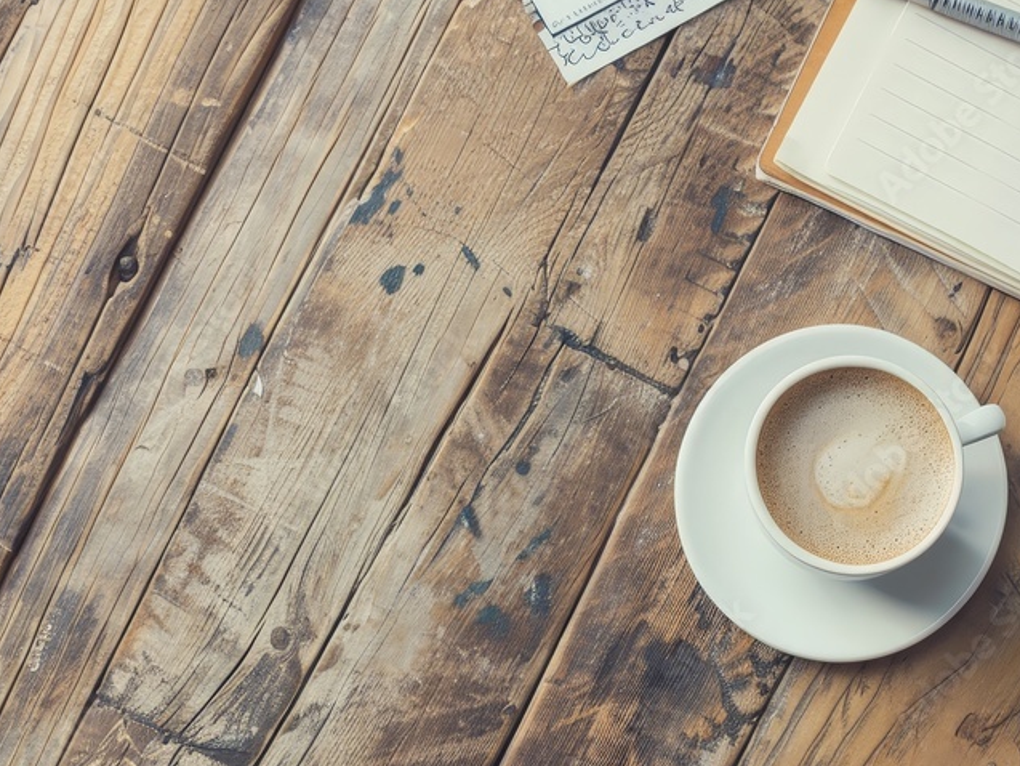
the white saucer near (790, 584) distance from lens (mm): 610
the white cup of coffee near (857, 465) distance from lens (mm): 571
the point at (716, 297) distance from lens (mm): 647
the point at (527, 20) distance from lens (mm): 664
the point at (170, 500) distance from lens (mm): 659
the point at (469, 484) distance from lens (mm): 650
